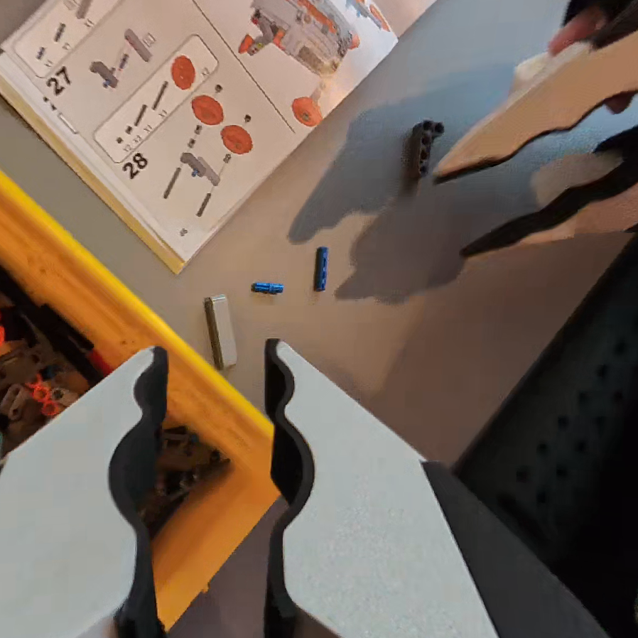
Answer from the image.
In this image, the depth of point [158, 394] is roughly 123 millimeters.
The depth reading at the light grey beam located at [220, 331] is 301 millimeters.
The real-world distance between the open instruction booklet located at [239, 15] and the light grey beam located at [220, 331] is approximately 151 millimeters.
